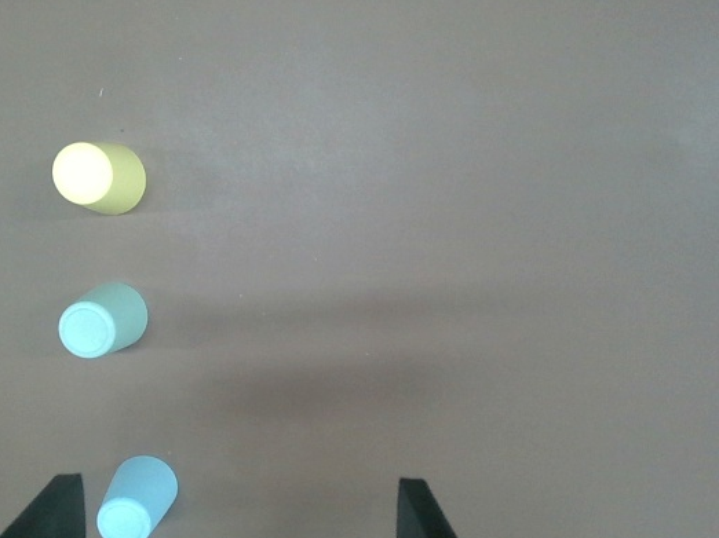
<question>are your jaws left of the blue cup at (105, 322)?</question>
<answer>No</answer>
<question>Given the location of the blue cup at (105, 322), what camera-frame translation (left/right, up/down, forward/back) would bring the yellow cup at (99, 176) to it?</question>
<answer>0.0 in right / 5.4 in down / 0.6 in forward</answer>
